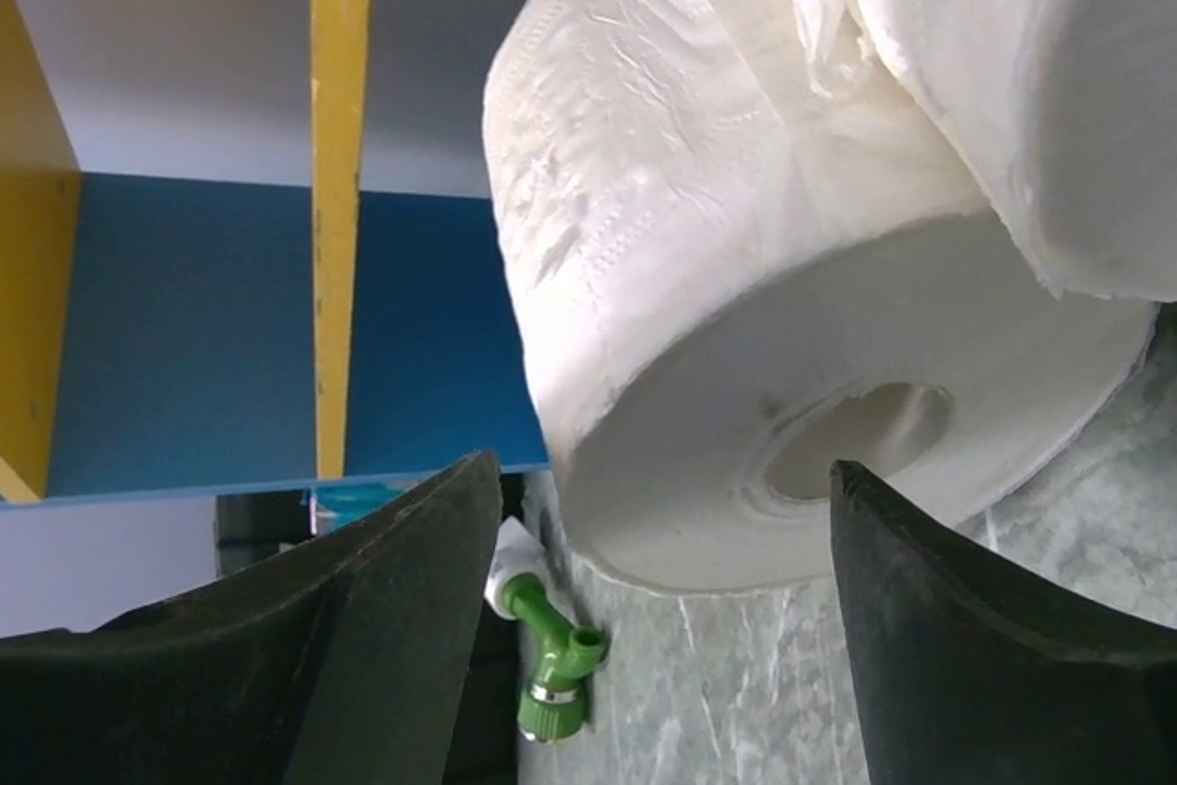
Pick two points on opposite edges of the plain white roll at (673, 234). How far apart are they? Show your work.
Real size ≈ 14.0 cm
Opposite edges: (497, 56), (956, 520)
Size in the image = √((956 − 497)² + (520 − 56)²) = 653 px
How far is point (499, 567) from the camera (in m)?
0.512
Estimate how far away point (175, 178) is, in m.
0.478
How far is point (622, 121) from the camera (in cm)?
12.6
